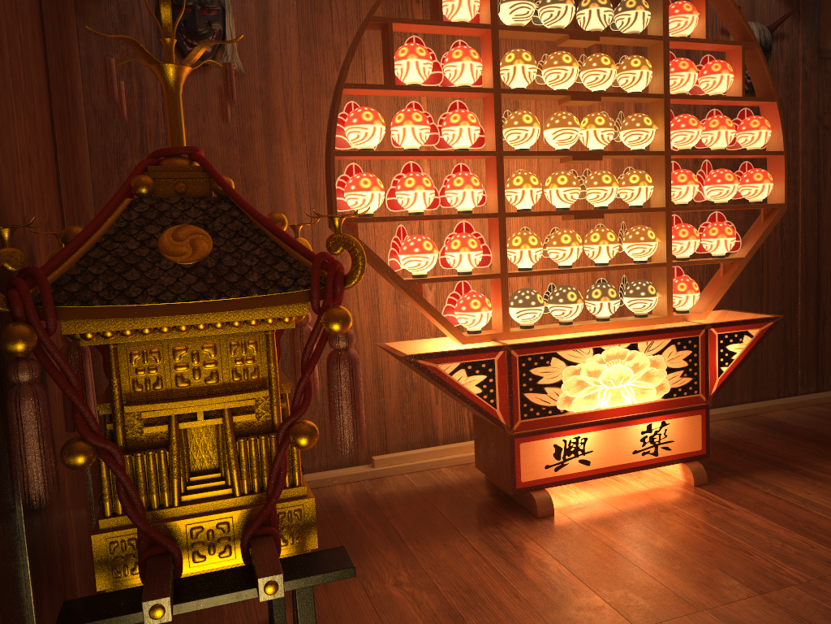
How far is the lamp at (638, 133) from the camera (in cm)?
284.9
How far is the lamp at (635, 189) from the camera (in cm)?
286.2
